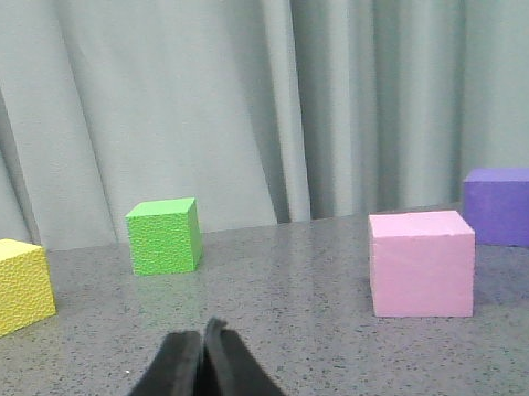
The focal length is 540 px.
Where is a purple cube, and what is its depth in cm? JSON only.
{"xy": [500, 198], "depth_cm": 48.2}
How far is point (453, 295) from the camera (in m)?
0.365
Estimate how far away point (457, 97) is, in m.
0.653
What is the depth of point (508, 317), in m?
0.362
